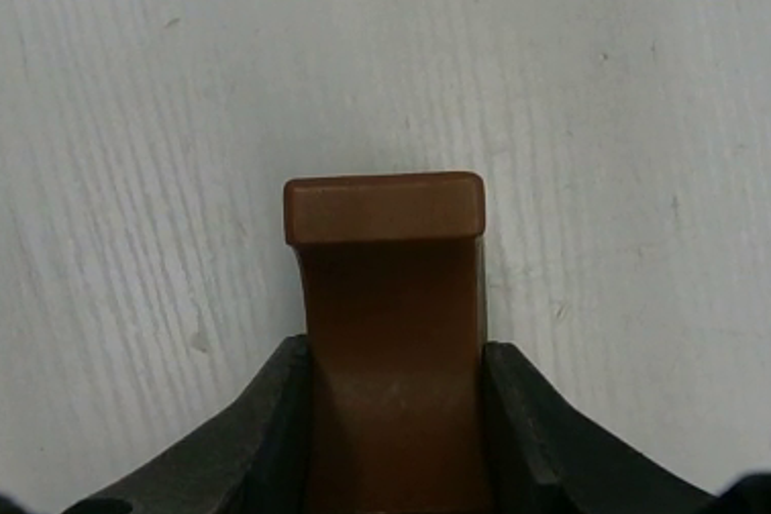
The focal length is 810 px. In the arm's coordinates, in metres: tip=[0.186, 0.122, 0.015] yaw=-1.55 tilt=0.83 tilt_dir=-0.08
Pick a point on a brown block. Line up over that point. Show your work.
Brown block: pixel (382, 211)
Going straight down, the gripper lands at: (406, 339)
Error right in the picture: about -0.006 m
Error up in the picture: about 0.024 m
Picture right, in the arm's axes = (cos(yaw), sin(yaw)) = (cos(-1.55), sin(-1.55)) = (0.021, -1.000)
Picture up, in the arm's axes = (-sin(yaw), cos(yaw)) = (1.000, 0.021)
Move = error right * picture right + error up * picture up = -0.006 * (0.021, -1.000) + 0.024 * (1.000, 0.021) = (0.024, 0.007) m
Target = tip + move = (0.186, 0.122) + (0.024, 0.007) = (0.210, 0.129) m
Distance to move = sqrt(0.024^2 + 0.007^2) = 0.025 m
Lined up to begin with (within 0.02 m)? 0.025 >= 0.02, so no
